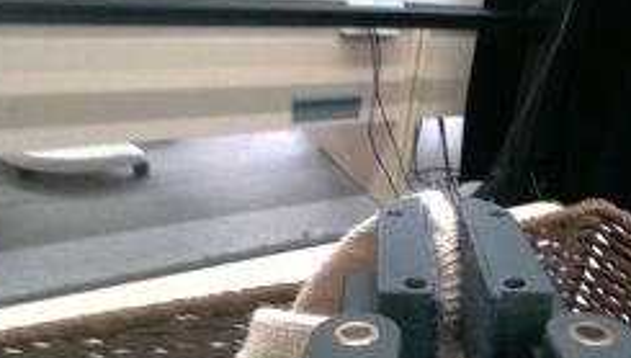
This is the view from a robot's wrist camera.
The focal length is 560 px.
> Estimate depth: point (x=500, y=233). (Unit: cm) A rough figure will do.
~9 cm.
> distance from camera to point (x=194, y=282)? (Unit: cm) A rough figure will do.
~48 cm.
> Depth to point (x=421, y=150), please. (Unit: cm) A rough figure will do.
~198 cm.
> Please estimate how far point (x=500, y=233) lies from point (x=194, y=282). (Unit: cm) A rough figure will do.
~41 cm.
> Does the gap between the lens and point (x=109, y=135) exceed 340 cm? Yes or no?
No.
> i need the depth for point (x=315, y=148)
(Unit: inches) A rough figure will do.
~92 in.
